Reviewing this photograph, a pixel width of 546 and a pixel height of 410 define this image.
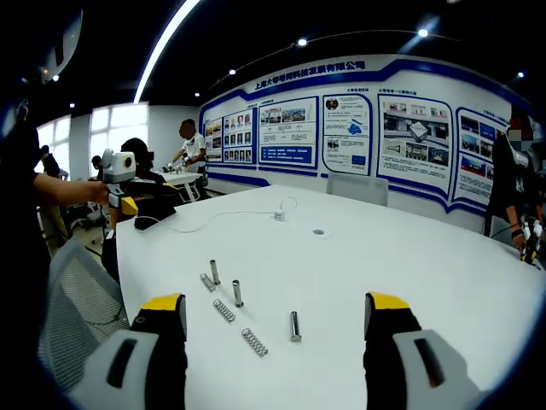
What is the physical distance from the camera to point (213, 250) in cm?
48.0

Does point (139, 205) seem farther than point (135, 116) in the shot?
No

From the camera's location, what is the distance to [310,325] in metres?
0.255

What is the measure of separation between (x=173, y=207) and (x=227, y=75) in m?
3.662

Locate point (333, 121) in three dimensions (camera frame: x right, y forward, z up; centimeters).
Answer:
(75.8, 206.2, 117.4)

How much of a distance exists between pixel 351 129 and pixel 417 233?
1.792 meters

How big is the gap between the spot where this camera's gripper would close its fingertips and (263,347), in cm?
16.7

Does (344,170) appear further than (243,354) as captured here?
Yes

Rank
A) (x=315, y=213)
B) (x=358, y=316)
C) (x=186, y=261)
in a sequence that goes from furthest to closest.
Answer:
(x=315, y=213), (x=186, y=261), (x=358, y=316)

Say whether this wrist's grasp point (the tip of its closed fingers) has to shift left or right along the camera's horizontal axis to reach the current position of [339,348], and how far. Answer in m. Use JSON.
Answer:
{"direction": "right", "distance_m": 0.093}

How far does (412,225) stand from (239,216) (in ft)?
2.640

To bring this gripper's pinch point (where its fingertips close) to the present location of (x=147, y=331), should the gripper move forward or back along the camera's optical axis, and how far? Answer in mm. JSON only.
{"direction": "back", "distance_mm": 52}

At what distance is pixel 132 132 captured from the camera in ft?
9.872

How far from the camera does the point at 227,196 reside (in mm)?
1066

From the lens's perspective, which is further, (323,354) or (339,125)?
(339,125)

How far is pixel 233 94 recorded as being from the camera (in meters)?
3.184

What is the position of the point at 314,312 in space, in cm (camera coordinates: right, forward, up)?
(6.9, 28.3, -18.1)

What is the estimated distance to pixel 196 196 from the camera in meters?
2.552

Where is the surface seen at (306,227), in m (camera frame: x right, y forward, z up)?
(0.112, 0.649, -0.059)

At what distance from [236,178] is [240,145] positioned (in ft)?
2.391

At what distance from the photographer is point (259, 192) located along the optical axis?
1179mm

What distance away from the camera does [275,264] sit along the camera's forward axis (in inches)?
16.93

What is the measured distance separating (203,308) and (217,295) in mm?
43

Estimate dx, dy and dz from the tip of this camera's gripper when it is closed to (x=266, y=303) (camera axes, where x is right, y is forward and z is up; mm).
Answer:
(-22, 180, -111)

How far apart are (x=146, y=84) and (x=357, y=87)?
419.5 cm

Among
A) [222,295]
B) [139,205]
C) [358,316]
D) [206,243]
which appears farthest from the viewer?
[139,205]

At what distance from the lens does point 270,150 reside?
9.604ft
